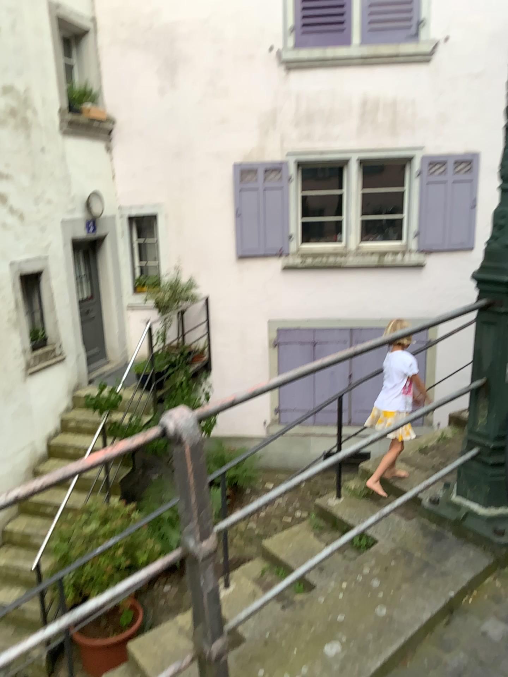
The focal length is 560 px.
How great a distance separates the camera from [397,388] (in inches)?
163

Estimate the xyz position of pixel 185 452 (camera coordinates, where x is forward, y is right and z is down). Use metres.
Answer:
(1.27, -0.16, 0.26)

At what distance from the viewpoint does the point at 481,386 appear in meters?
2.19

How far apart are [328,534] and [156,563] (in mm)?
2782

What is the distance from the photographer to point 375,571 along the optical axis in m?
2.13

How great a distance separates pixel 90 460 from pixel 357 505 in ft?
11.1

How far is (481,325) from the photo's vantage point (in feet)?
7.00

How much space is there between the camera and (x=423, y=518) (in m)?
2.40

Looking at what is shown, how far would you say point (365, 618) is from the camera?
1.91 metres

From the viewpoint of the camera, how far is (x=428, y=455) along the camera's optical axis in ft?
15.1

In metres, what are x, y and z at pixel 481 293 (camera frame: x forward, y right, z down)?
(2.11, 0.85, -0.16)

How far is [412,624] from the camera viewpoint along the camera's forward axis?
1.88 m

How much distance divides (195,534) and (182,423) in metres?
0.29

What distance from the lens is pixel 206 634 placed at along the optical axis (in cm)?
143

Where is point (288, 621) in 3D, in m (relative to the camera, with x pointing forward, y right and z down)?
(1.95, 0.12, 0.99)
